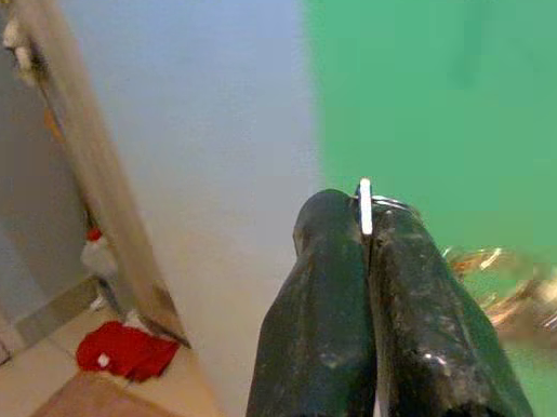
Q: What's the distance to the small red cloth from the camera position?
A: 1043 millimetres.
Q: How broad is the small red cloth?
A: 114 millimetres.
